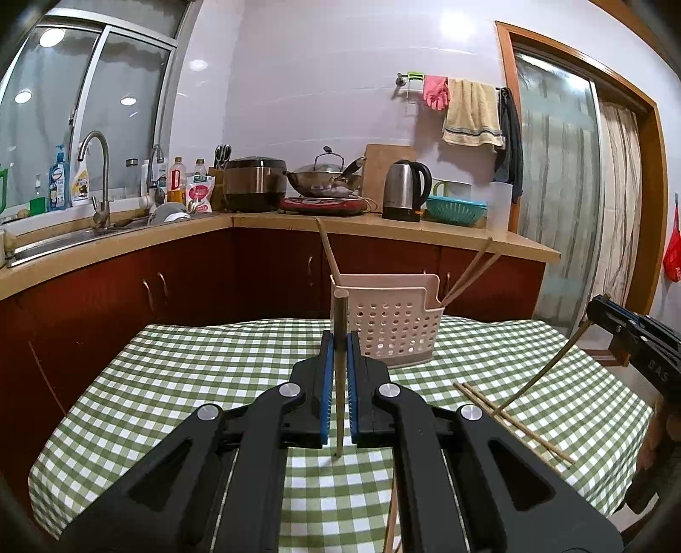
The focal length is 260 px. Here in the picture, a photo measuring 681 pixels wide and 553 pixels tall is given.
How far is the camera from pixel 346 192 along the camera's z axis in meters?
1.009

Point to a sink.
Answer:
[64, 243]

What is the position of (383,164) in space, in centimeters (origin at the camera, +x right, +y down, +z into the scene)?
(20.8, -54.2, 119.9)

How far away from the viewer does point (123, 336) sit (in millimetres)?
473

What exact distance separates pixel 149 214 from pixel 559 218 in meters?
2.284

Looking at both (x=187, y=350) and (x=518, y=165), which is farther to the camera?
(x=518, y=165)

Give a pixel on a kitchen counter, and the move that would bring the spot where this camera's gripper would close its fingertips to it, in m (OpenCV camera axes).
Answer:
[382,225], offset (0.121, -0.179, 0.621)

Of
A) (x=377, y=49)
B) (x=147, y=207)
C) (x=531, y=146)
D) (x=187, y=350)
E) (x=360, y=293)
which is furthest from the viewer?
(x=531, y=146)

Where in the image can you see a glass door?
(558, 191)

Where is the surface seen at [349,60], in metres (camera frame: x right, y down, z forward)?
(0.045, -1.190, 1.099)

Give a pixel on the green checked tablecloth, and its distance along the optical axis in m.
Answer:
[179,374], 0.341 m

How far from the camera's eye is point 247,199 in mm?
987

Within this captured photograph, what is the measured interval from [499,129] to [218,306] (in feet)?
4.705

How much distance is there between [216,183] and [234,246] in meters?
0.429

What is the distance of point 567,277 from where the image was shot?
1.270 m

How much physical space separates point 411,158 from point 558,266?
1.195 meters

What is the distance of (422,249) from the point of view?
29.40 inches

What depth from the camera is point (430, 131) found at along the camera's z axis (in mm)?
1118

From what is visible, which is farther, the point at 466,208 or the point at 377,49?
the point at 377,49

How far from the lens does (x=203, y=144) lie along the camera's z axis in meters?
1.284

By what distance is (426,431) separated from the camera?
56mm

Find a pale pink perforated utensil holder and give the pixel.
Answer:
(393, 317)
